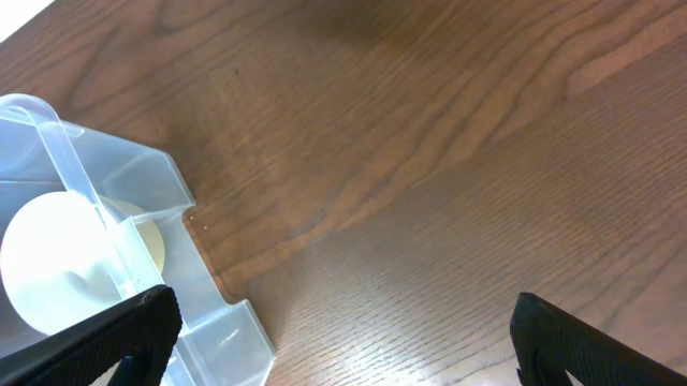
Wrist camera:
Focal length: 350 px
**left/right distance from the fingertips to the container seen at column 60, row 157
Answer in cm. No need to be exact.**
17 left

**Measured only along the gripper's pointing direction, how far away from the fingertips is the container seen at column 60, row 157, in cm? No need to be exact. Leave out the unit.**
13

